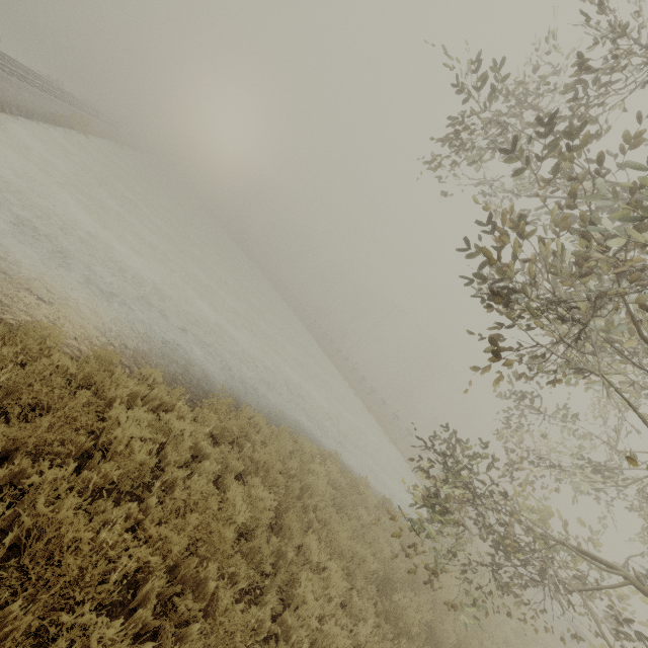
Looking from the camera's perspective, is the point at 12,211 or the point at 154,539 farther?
the point at 12,211

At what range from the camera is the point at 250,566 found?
4586 millimetres

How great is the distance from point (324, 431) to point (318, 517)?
21.4ft

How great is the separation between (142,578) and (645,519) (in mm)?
8627

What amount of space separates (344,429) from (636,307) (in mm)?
13646

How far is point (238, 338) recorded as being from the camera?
1454 centimetres

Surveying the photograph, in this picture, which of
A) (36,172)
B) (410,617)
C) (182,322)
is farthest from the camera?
(36,172)

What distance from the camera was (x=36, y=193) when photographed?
10031 millimetres

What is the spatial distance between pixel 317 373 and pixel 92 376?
1936 cm

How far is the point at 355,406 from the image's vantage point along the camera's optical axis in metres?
25.6

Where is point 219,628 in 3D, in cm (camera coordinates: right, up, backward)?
(-111, -322, -343)

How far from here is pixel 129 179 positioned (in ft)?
88.1

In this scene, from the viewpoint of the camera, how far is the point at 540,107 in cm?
608

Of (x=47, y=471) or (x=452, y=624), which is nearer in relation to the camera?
(x=47, y=471)

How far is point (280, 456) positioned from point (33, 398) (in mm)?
4848

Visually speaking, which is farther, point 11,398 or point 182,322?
point 182,322

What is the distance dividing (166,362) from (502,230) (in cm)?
740

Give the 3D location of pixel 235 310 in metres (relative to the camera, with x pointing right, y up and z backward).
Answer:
(-5.20, 0.80, -19.03)

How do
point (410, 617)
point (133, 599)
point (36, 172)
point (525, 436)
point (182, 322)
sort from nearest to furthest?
1. point (133, 599)
2. point (410, 617)
3. point (182, 322)
4. point (36, 172)
5. point (525, 436)

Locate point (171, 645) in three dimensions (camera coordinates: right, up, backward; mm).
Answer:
(-1443, -3044, -3068)
